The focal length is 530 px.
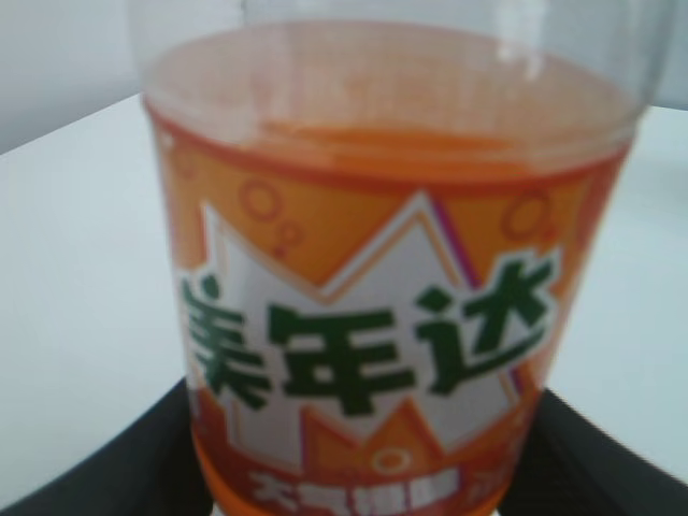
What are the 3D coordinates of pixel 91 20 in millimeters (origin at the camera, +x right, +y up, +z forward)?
(-208, 181, 440)

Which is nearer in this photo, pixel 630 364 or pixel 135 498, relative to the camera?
pixel 135 498

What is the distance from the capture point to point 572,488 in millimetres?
76

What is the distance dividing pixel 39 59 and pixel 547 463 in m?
0.48

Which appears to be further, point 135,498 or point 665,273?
point 665,273

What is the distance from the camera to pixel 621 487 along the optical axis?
0.07m

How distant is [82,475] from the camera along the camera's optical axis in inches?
2.96

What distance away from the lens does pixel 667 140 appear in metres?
0.41

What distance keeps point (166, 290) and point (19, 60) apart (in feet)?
0.97

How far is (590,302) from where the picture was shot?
0.26 m

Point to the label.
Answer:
(371, 344)

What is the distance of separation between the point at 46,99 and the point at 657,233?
46.5 cm

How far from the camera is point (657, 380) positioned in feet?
0.71

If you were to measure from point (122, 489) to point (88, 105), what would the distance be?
0.47 meters

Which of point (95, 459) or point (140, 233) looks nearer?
point (95, 459)

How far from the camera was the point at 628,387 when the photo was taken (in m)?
0.21

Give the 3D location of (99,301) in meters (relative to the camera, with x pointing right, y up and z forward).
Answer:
(-0.114, -0.028, 0.248)

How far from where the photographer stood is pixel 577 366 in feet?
0.73
